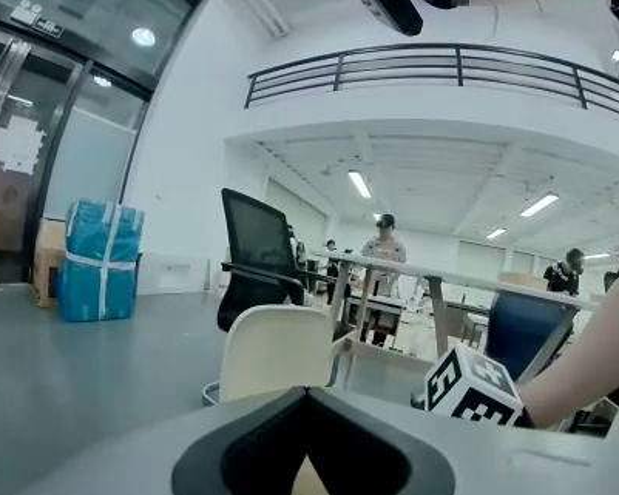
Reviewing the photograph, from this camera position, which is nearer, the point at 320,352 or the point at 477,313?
the point at 320,352

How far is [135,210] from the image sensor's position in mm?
1516

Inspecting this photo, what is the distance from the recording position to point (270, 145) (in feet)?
12.682

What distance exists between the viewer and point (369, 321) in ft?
7.929

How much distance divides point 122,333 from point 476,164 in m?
4.404

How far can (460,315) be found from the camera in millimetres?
3597

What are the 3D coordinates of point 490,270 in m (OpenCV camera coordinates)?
(4.621, 0.478, 5.130)

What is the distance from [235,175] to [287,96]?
4.581ft

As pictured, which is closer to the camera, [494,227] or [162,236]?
[162,236]

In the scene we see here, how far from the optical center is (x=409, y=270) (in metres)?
0.496

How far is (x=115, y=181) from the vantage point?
7.314ft

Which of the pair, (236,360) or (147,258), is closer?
(236,360)

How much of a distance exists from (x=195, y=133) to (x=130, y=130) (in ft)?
2.679

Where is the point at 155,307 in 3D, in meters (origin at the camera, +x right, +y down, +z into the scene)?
(-1.494, 0.551, 1.950)

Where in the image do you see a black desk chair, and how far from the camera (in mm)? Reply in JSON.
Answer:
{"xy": [258, 252], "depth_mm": 1040}

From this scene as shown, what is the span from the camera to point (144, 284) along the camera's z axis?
7.476 feet

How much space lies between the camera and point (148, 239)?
7.938 ft

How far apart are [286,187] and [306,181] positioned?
692 mm
